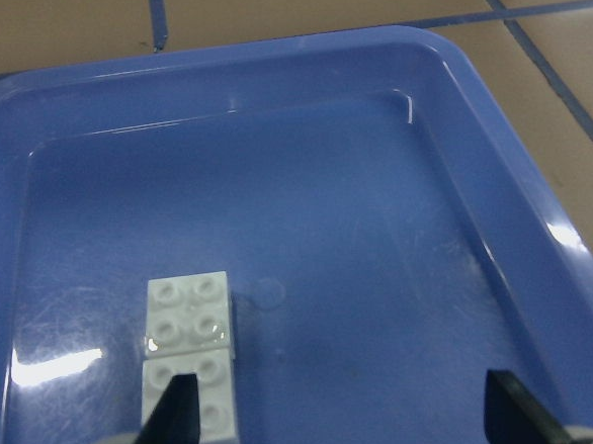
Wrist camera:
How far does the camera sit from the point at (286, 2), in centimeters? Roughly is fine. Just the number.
34
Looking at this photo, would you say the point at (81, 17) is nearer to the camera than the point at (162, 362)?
No.
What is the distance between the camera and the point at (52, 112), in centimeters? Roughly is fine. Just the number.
25
